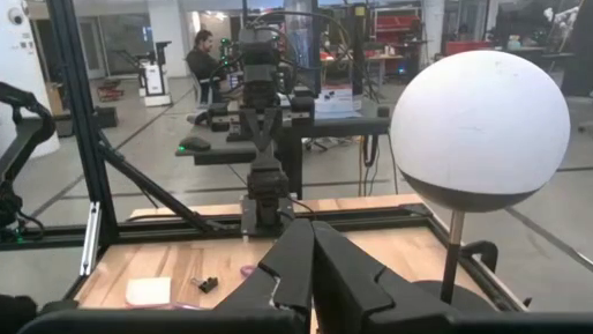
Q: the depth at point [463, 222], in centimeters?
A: 52
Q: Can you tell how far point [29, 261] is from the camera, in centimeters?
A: 213
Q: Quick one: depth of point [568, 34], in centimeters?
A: 399
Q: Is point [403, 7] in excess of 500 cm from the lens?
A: no
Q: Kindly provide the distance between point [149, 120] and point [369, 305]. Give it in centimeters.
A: 484
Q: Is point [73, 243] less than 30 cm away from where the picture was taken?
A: no
